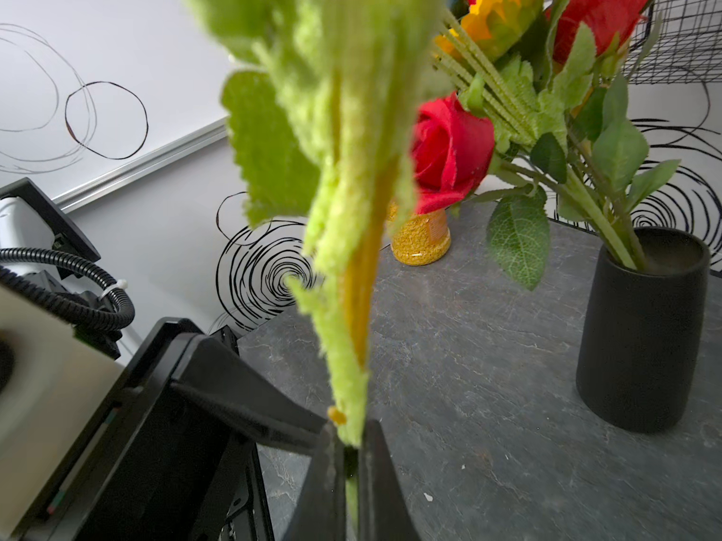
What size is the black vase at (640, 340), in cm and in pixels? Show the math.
Physical span ≈ 21.3 cm
Edges: (625, 429), (660, 227)
Span in pixels = sqrt((660 - 625)^2 + (429 - 227)^2) = 205 px
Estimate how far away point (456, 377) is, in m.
0.481
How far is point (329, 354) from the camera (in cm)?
8.0
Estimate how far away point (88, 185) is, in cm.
55.8
